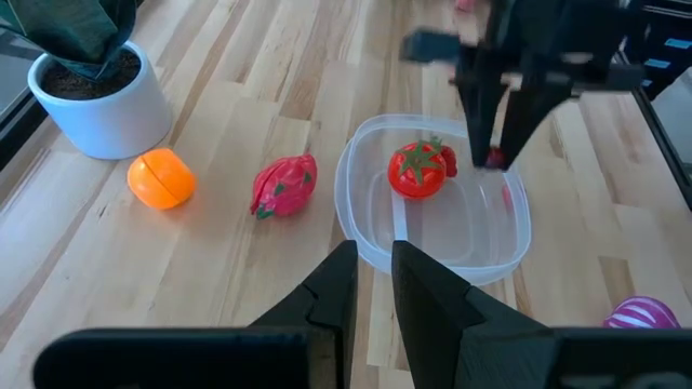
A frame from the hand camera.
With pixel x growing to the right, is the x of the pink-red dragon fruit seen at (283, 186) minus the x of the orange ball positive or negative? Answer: positive
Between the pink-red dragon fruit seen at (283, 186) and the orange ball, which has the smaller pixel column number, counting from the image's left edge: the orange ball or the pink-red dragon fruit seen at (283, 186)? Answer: the orange ball
